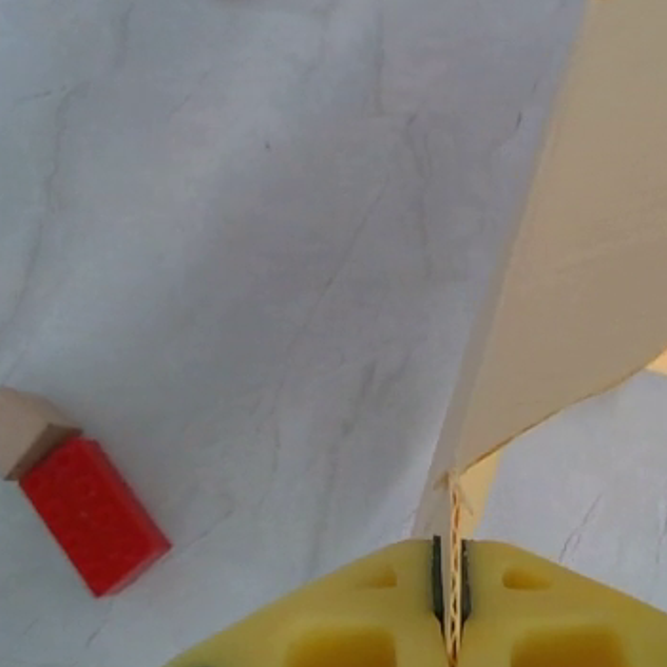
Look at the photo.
Prompt: So how far away from us is the red block at pixel column 75, row 489 in this picture, in cm? No need to be exact. Write numbers in words.
Response: thirty-two centimetres

Prompt: Okay, and how long is the red block at pixel column 75, row 489, in cm? No need to be exact. Write numbers in words.
Response: seven centimetres

